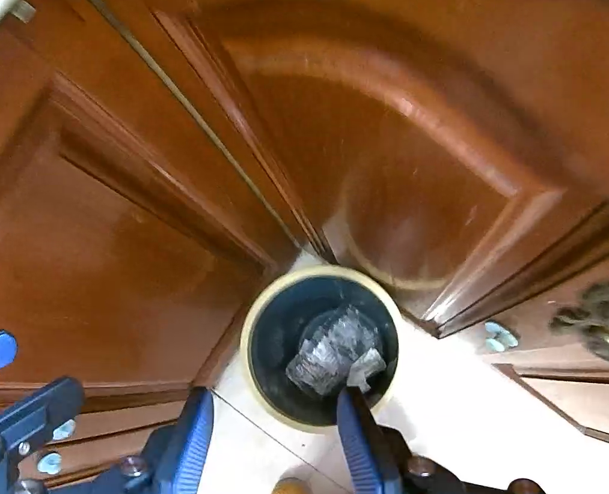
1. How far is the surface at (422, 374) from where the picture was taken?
66.3 cm
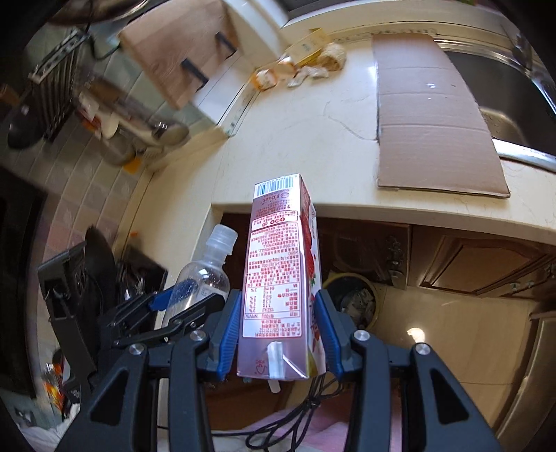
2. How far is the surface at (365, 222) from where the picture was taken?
27.3 cm
